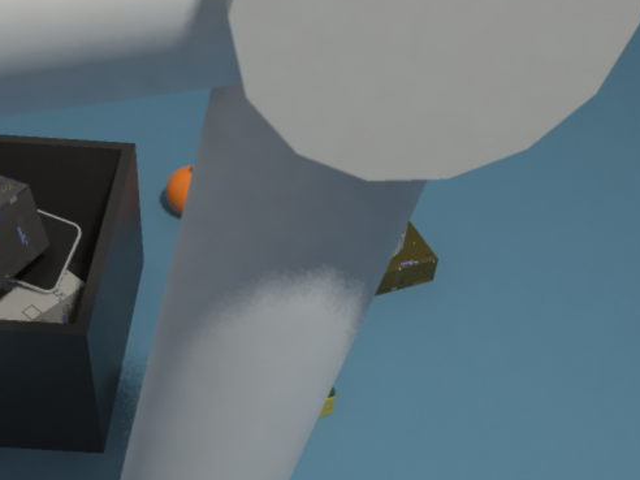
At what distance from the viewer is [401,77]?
23.7 centimetres

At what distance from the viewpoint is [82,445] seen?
2.675ft

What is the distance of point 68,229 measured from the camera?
87.3 cm

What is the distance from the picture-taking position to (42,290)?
85.2cm

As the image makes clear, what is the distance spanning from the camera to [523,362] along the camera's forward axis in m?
0.95

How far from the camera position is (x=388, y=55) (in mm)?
232

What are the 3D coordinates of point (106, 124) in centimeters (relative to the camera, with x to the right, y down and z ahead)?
(-29.3, -15.9, 120.2)

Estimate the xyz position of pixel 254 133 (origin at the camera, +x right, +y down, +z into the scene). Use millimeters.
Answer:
(-21, -34, 281)

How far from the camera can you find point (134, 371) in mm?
898

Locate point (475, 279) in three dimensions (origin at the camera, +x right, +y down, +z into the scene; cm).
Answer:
(18.1, 4.6, 104.2)

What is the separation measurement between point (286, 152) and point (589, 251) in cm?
88.4

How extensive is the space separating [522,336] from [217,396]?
0.68 meters

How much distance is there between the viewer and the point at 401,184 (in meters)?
0.29

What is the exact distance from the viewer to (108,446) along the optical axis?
0.83 m
